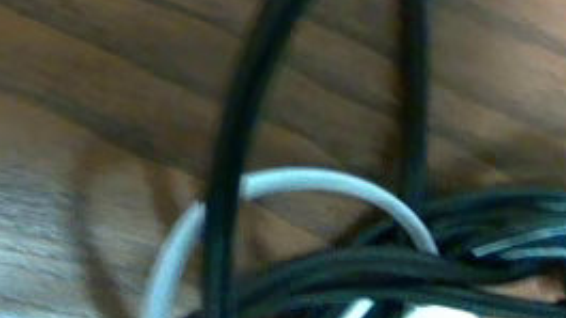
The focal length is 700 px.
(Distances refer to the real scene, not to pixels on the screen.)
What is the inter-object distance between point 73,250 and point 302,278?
0.138 feet

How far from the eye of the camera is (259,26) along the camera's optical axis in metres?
0.130

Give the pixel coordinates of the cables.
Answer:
(411,284)

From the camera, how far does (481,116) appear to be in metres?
0.149

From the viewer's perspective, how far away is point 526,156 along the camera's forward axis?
0.506ft

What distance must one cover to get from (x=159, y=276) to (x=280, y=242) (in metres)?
0.025

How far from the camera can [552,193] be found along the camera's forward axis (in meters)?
0.152

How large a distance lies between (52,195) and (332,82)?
57 mm

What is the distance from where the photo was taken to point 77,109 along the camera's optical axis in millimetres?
121

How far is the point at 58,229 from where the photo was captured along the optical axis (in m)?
0.123

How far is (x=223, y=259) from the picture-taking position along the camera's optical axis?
12.8 centimetres

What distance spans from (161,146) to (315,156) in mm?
30

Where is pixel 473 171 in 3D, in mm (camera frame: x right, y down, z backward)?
(38, 2, -150)

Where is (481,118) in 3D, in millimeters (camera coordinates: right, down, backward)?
(39, -8, -149)

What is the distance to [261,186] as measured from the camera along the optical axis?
13.4cm

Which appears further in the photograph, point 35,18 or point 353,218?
point 353,218

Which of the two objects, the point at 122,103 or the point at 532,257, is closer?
the point at 122,103
